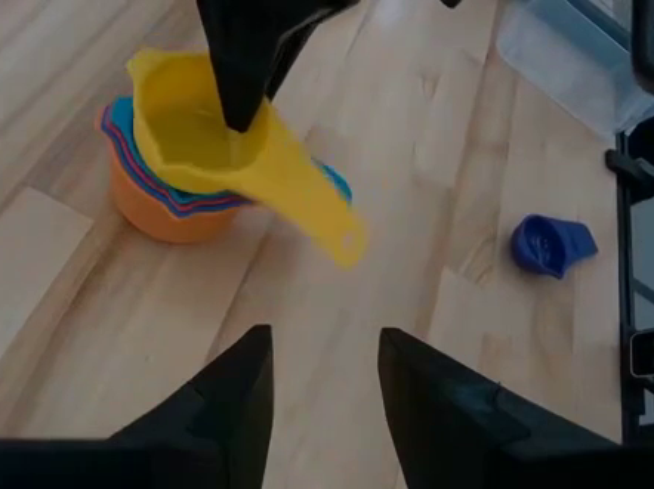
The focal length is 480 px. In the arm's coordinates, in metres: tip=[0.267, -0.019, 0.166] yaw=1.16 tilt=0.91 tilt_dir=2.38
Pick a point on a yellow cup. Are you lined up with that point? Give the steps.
Yellow cup: pixel (209, 160)
Spot straight below the gripper: (175, 449)
Gap right in the image ≈ -0.013 m (measured in the arm's xy plane; from this camera angle, the point appears right of the landing spot)
Gap up in the image ≈ 0.133 m
Image right, in the arm's axes = (cos(yaw), sin(yaw)) = (cos(1.16), sin(1.16)) = (0.399, 0.917)
Image up, in the arm's axes = (-sin(yaw), cos(yaw)) = (-0.917, 0.399)
Move = gap right × image right + gap up × image up = -0.013 × (0.399, 0.917) + 0.133 × (-0.917, 0.399) = (-0.127, 0.041) m
Target = tip + move = (0.267, -0.019) + (-0.127, 0.041) = (0.140, 0.022) m
Distance to move = √((-0.127)² + 0.041²) = 0.133 m
Lined up (within 0.02 m)? 0.133 ≥ 0.02, so no
